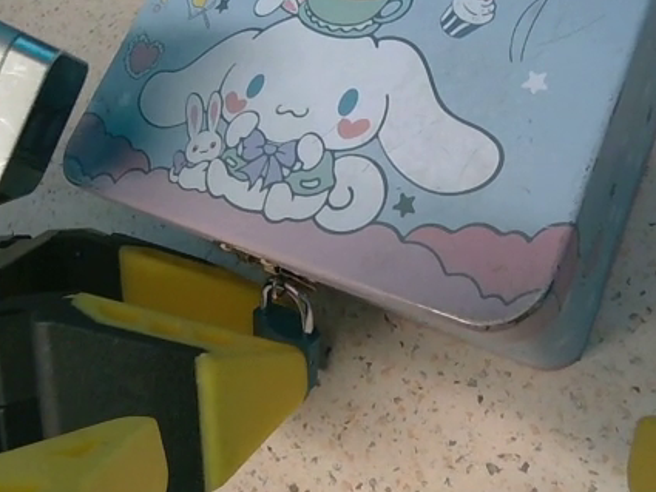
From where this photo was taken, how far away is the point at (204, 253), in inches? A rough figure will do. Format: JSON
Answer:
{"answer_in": 11}
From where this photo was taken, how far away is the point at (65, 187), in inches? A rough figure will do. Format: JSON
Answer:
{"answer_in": 13}
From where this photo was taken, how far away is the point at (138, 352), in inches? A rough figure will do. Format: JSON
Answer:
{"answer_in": 5}
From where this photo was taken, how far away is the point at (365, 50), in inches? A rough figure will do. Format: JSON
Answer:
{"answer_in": 6}
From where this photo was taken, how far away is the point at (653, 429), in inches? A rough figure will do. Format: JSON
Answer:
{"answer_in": 3}
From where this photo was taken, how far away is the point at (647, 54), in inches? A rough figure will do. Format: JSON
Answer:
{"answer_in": 5}
